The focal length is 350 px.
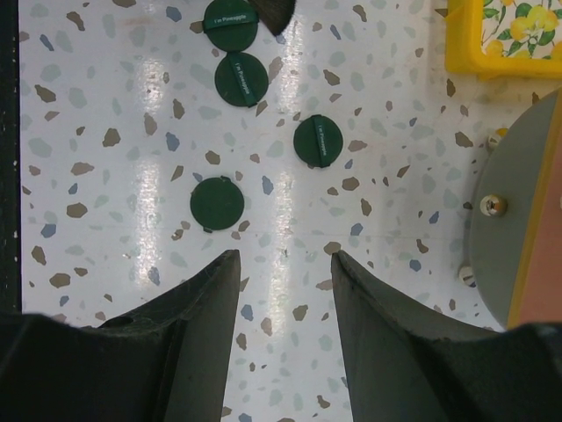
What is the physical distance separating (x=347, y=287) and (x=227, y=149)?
26.3cm

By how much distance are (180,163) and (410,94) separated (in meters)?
0.252

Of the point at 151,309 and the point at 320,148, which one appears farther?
the point at 320,148

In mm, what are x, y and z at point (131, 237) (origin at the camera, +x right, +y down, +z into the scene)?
(-156, 21, 342)

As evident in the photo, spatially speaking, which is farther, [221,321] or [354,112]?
[354,112]

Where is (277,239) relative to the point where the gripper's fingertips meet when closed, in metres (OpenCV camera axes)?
(-0.009, 0.006, 0.214)

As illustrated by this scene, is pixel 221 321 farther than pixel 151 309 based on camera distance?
Yes

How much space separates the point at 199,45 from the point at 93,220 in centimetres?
20.0

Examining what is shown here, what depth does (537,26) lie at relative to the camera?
0.354 m

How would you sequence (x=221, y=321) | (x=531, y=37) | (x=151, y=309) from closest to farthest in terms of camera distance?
1. (x=151, y=309)
2. (x=221, y=321)
3. (x=531, y=37)

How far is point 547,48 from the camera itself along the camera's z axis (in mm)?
363

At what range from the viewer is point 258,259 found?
36.2 cm

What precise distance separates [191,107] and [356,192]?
7.44 inches

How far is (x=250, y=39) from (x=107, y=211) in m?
0.219

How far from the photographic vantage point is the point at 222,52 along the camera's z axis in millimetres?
338

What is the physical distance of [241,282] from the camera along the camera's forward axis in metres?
0.362

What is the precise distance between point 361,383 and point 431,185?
33.1cm

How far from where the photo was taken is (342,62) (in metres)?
0.356

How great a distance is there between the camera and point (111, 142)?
1.086 ft

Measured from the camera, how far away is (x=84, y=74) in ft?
1.056

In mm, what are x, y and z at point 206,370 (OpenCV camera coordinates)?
(-22, 41, 92)

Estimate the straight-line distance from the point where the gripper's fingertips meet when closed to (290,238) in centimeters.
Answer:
21.6

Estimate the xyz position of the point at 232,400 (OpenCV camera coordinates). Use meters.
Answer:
(-0.061, 0.200, 0.373)

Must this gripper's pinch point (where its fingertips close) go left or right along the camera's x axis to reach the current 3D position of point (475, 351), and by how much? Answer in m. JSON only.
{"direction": "right", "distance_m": 0.024}

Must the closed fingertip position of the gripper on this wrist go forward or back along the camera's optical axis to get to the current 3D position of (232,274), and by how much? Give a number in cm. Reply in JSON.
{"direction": "back", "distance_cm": 1.9}

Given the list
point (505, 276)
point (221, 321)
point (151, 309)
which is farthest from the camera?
point (505, 276)

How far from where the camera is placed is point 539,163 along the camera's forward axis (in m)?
0.296
